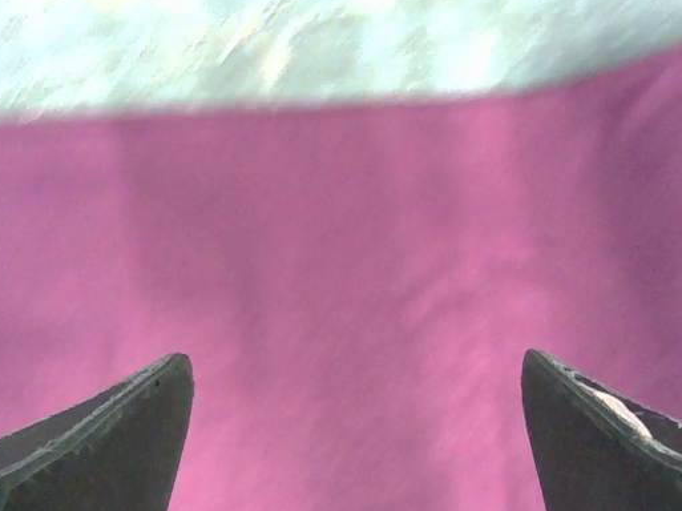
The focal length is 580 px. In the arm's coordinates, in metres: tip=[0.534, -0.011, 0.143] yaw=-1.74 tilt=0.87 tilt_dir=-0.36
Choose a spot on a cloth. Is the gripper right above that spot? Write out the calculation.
Cloth: at (644, 220)
Spot straight below the gripper: (300, 323)
Gap right in the image ≈ 0.151 m
Gap up in the image ≈ 0.047 m
Image right, in the arm's axes = (cos(yaw), sin(yaw)) = (cos(-1.74), sin(-1.74)) = (-0.168, -0.986)
Image up, in the arm's axes = (-sin(yaw), cos(yaw)) = (0.986, -0.168)
Move = gap right * image right + gap up * image up = 0.151 * (-0.168, -0.986) + 0.047 * (0.986, -0.168) = (0.021, -0.157) m
Goal = tip + move = (0.534, -0.011) + (0.021, -0.157) = (0.555, -0.168) m
Length of the move = sqrt(0.021^2 + (-0.157)^2) = 0.158 m
Lined up (within 0.02 m)? 0.158 >= 0.02, so no
